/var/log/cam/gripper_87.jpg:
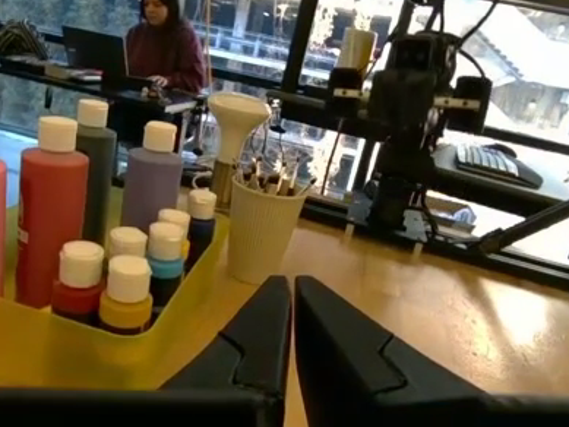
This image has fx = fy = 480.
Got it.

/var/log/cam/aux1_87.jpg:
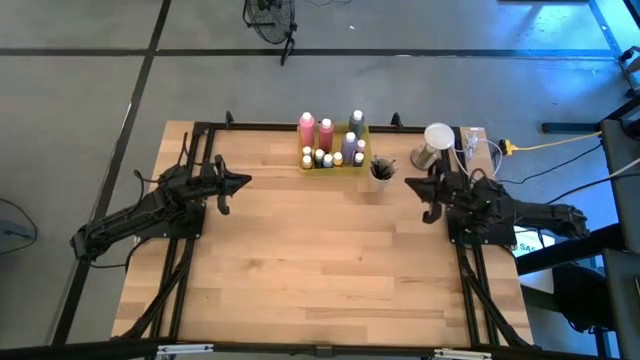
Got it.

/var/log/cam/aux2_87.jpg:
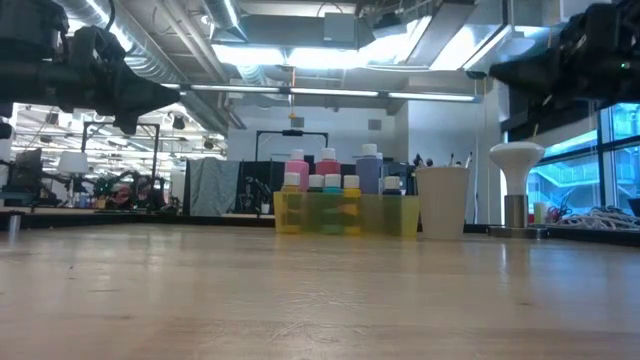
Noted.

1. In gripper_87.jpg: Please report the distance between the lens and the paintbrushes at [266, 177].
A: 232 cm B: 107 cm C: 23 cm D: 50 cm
D: 50 cm
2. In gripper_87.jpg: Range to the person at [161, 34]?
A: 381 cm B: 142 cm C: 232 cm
C: 232 cm
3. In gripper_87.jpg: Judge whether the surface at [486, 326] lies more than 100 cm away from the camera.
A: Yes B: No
B: No
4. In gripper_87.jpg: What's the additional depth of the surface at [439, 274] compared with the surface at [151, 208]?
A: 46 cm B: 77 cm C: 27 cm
C: 27 cm
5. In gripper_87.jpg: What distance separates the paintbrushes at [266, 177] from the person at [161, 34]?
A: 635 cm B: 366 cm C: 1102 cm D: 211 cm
D: 211 cm
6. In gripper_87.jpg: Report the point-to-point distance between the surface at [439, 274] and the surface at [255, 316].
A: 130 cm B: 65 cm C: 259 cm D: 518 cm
B: 65 cm
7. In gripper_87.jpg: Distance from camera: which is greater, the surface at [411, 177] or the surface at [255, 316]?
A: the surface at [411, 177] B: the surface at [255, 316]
A: the surface at [411, 177]
